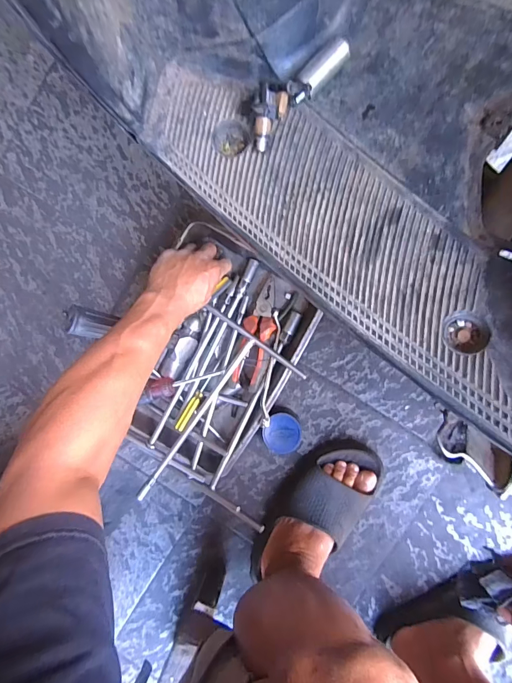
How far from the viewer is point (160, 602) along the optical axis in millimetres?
631

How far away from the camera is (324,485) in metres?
0.551

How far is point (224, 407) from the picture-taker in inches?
23.72

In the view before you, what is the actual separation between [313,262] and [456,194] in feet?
0.415

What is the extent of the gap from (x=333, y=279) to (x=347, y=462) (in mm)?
365

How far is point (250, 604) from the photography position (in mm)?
321

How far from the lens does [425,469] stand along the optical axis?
1.913 ft

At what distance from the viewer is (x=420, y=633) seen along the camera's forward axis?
0.547 meters

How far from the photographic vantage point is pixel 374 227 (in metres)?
0.313

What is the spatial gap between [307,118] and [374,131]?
6.0 cm

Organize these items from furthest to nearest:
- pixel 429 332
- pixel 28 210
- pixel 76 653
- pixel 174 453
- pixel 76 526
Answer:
pixel 28 210, pixel 174 453, pixel 429 332, pixel 76 526, pixel 76 653

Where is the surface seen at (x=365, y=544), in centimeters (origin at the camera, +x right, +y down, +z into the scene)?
(17.7, 32.8, 59.4)

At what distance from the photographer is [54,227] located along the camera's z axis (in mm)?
616

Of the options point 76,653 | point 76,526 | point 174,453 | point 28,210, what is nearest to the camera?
point 76,653

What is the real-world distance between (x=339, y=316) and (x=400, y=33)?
0.251 meters

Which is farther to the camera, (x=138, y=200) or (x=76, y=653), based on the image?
(x=138, y=200)

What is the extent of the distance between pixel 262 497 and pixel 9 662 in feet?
1.489

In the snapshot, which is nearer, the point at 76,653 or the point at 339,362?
the point at 76,653

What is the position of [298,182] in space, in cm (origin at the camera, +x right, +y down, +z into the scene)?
(3.8, -14.2, 32.7)

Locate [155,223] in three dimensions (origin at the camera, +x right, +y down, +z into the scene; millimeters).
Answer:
(-166, -195, 603)

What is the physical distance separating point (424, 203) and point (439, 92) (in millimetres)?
96

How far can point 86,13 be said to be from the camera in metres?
0.223
